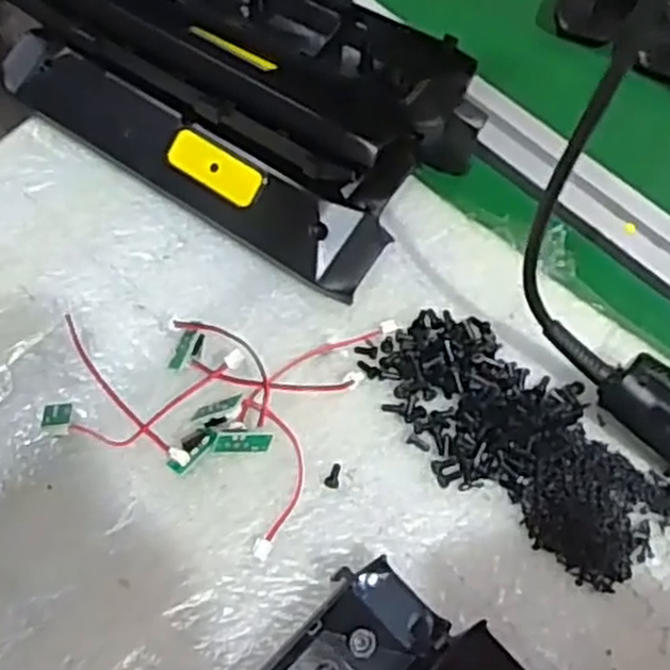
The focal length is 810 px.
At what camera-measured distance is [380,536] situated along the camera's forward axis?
1.307 feet

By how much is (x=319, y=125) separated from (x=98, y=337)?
0.169m

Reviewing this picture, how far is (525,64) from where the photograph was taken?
22.60 inches

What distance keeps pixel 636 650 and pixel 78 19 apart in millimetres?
467

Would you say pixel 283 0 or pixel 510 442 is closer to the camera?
pixel 510 442

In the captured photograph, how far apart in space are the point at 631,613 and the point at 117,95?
40.8 centimetres

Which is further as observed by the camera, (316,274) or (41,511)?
(316,274)

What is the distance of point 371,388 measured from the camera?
0.434 meters

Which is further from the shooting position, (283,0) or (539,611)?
(283,0)

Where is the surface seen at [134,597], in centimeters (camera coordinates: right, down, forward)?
(-9.9, 12.9, 38.4)

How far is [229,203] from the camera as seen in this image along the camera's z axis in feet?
1.557

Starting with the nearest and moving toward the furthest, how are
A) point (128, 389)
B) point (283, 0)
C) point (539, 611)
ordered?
point (539, 611)
point (128, 389)
point (283, 0)

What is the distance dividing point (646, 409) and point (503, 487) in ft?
0.259

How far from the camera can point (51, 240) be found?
1.596 ft

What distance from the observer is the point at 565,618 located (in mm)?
383

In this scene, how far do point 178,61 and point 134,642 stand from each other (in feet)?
1.061

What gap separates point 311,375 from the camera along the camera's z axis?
0.441 meters

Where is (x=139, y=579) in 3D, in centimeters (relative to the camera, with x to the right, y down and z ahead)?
(-9.7, 12.1, 38.7)

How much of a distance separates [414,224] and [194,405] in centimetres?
17.3

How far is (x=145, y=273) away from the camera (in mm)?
475

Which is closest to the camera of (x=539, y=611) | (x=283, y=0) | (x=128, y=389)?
(x=539, y=611)

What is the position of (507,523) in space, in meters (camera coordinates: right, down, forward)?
(0.087, 0.095, 0.403)

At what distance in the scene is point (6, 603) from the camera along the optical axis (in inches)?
14.77
